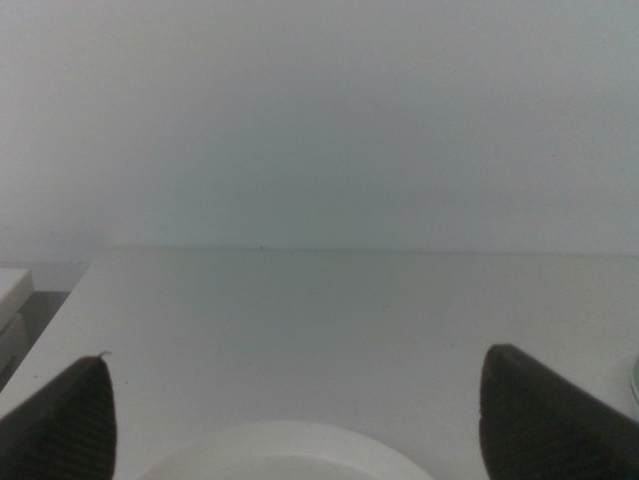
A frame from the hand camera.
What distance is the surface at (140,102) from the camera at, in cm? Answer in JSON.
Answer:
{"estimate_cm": 58.1}
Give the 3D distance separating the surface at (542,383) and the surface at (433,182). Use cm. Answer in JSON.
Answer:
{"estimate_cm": 53.6}
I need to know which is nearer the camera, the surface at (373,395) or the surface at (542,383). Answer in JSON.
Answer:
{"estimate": "surface at (542,383)"}
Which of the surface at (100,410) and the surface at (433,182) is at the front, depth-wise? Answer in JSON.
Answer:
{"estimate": "surface at (100,410)"}
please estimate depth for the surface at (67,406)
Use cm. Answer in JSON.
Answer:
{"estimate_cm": 9.4}
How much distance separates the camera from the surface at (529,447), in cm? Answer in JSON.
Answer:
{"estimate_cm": 10.2}
